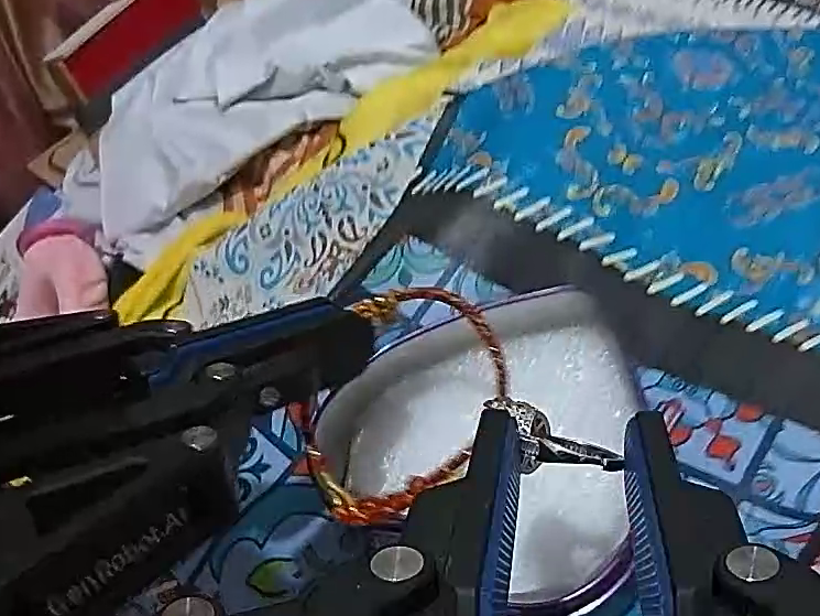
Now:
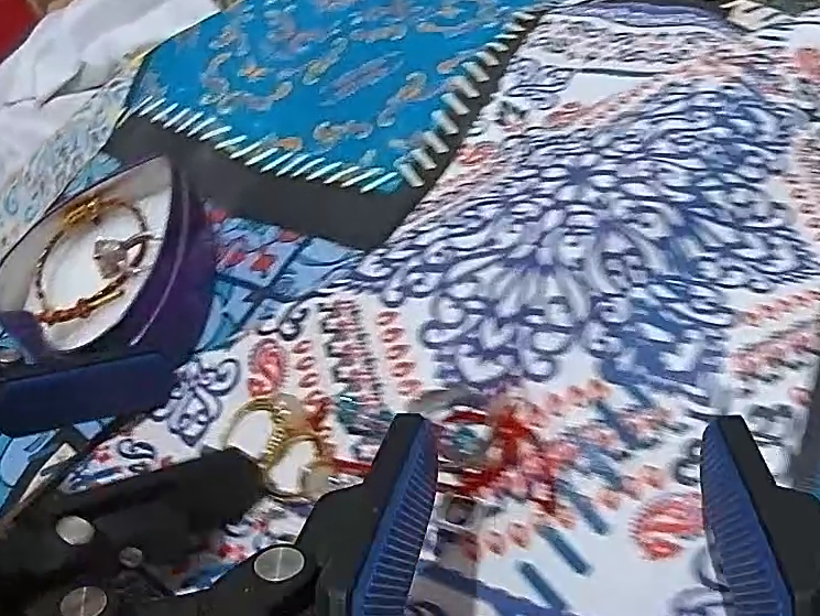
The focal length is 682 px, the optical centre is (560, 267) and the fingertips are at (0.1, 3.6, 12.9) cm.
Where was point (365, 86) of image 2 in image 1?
[789, 210]
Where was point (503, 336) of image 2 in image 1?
out of view
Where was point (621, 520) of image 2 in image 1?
out of view
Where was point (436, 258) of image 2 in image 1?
out of view
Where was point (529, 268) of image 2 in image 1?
out of view
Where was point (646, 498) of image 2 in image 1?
out of view
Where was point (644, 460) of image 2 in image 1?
out of view
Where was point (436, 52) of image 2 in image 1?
out of view
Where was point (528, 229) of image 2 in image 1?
out of view
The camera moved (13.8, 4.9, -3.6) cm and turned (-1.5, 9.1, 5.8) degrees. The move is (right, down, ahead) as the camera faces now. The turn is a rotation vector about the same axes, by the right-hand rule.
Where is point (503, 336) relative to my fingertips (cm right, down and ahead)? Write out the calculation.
In image 1: out of view, so can't triangulate
Depth ≈ 16.3 cm
Right of the camera = (x − centre x) × depth ÷ focal length = (503 − 560) × 16.3 ÷ 682 = -1.4 cm
Down from the camera = (y − centre y) × depth ÷ focal length = (336 − 267) × 16.3 ÷ 682 = 1.6 cm
From the fingertips = (right, down, depth) − fingertips = (-1.4, 1.6, 16.3) − (0.1, 3.6, 12.9) = (-1.5, -2.0, 3.4) cm
Is that point where the fingertips would close? no
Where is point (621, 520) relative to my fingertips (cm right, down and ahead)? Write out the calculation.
In image 1: out of view, so can't triangulate
Depth ≈ 13.2 cm
Right of the camera ≈ 1.2 cm
Down from the camera ≈ 5.2 cm
From the fingertips = (right, down, depth) − fingertips = (1.2, 5.2, 13.2) − (0.1, 3.6, 12.9) = (1.1, 1.6, 0.3) cm
Is that point where the fingertips would close? maybe
